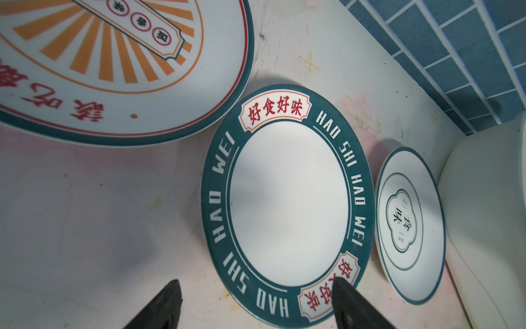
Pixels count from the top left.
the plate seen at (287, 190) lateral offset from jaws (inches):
right 1
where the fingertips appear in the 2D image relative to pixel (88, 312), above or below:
above
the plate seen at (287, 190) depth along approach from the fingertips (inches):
3
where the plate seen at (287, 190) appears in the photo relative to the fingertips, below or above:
above
